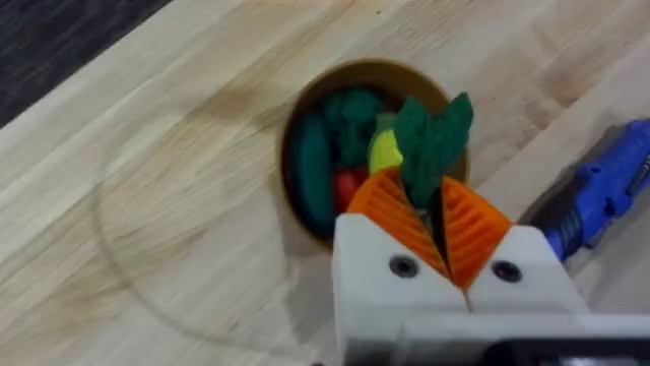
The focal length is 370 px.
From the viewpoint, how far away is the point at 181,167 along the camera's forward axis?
0.34m

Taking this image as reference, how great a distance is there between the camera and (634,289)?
378mm

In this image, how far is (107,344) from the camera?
32.0 centimetres

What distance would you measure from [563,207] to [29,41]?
139.4 centimetres

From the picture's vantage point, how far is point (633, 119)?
15.66 inches

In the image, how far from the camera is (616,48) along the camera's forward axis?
15.95 inches

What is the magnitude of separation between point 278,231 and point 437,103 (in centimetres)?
17.8

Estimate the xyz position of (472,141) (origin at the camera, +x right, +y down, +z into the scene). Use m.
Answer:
(0.153, -0.045, 0.375)

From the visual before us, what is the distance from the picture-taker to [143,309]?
326mm

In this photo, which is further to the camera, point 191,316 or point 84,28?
point 84,28

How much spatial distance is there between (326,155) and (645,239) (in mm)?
356

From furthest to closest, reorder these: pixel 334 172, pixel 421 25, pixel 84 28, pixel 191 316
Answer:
1. pixel 84 28
2. pixel 421 25
3. pixel 191 316
4. pixel 334 172

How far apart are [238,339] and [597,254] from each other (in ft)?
1.20

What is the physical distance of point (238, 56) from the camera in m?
0.36

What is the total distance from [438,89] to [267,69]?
0.17 meters

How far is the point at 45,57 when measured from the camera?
3.585 ft

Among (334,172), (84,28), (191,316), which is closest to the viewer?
(334,172)

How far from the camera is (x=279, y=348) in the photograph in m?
0.33

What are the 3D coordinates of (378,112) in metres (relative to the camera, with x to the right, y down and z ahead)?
(0.044, -0.059, 0.293)

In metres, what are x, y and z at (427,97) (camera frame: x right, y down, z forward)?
(0.085, -0.072, 0.299)

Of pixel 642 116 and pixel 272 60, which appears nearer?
pixel 272 60

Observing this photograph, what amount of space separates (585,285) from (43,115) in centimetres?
54.4

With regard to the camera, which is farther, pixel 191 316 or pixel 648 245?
pixel 648 245
